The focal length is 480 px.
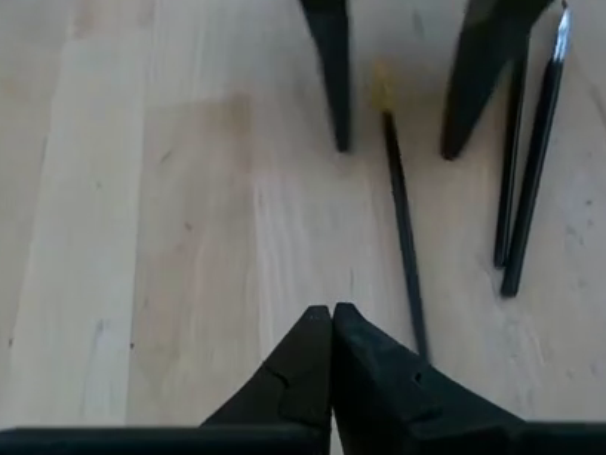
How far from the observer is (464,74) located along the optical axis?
17.5cm

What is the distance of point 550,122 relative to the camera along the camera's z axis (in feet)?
0.63

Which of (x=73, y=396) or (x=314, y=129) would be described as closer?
(x=73, y=396)

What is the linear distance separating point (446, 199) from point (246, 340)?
9.1 cm

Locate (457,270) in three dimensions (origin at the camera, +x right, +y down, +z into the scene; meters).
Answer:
(0.054, 0.015, 0.171)

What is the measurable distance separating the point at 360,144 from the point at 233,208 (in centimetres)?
5.8

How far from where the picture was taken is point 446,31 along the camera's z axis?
8.54 inches

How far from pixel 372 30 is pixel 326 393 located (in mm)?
194

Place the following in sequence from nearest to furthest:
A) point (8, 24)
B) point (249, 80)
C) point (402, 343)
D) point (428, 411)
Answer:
1. point (428, 411)
2. point (402, 343)
3. point (249, 80)
4. point (8, 24)

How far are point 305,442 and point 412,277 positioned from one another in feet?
0.47

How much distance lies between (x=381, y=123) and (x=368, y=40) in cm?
4.6

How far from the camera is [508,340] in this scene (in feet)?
0.52

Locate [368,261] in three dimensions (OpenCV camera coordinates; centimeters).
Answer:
(2.3, 1.2, 17.5)

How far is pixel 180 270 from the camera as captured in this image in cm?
18.0

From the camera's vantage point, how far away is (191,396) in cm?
16.0

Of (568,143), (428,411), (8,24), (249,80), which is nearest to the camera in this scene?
(428,411)

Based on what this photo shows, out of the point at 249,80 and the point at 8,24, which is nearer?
the point at 249,80

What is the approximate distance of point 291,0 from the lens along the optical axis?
23.4 cm

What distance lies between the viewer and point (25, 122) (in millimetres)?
217

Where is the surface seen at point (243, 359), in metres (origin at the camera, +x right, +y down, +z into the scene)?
(-0.021, 0.046, 0.164)

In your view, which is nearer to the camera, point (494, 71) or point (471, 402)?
point (471, 402)

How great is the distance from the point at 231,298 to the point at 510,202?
108 millimetres

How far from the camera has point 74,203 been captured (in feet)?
0.65
